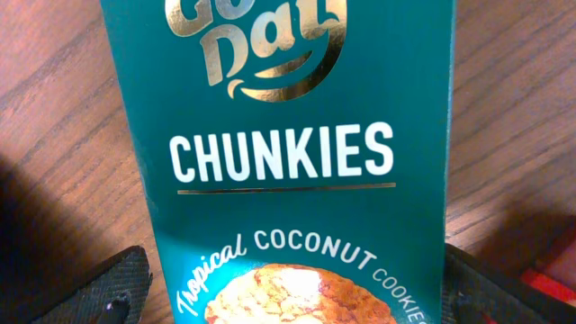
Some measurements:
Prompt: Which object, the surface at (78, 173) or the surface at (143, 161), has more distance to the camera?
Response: The surface at (78, 173).

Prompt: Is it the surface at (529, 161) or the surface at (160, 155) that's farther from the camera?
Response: The surface at (529, 161).

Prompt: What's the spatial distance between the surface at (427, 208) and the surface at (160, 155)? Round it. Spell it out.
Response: Seven centimetres.

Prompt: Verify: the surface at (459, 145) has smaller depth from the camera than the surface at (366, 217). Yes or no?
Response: No.

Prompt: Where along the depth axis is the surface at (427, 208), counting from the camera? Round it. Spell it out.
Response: Seven centimetres.

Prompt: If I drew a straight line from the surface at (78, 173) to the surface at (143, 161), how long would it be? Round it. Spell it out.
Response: Eight centimetres.

